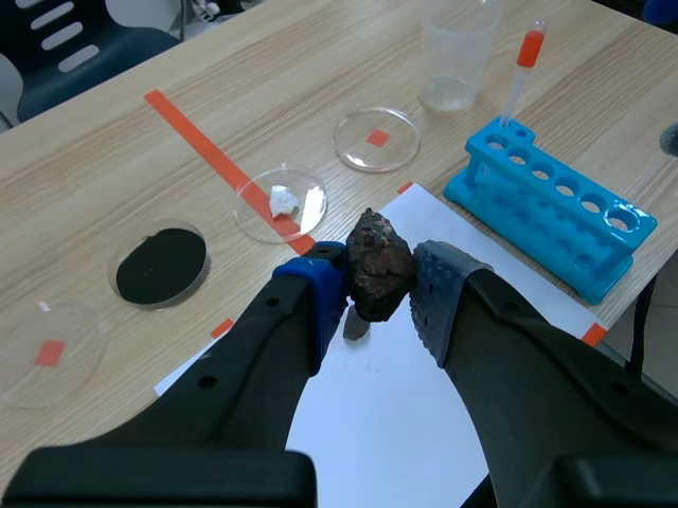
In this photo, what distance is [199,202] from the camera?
40.7 cm

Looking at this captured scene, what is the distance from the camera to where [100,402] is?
31.1 centimetres

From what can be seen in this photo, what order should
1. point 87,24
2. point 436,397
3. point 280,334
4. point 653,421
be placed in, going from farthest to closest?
1. point 87,24
2. point 436,397
3. point 280,334
4. point 653,421

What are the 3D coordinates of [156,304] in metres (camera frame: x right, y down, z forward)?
(-0.157, 0.036, 0.350)

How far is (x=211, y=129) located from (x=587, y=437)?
46.5cm

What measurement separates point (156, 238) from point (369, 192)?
0.204m

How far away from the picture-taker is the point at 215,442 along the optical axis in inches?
2.54

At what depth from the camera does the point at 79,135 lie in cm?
46.1

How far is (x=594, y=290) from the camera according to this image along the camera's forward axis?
1.057 feet

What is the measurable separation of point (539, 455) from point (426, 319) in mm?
62

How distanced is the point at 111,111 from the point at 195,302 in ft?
0.933

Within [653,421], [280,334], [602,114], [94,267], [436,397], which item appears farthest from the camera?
[602,114]

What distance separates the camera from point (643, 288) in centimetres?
34.2

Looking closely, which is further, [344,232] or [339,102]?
[339,102]

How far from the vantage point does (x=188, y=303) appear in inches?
13.80

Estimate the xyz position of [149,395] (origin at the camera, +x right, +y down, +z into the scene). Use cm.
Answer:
(-14.6, 10.1, 31.3)

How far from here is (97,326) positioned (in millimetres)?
343

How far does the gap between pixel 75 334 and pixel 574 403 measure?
374 millimetres

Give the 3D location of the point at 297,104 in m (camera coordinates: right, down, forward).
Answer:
(-0.052, -0.180, 0.475)

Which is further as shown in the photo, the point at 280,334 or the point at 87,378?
the point at 87,378

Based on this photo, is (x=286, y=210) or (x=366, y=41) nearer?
(x=286, y=210)

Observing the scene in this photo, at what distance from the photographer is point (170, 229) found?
387 mm

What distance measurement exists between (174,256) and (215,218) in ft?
0.175
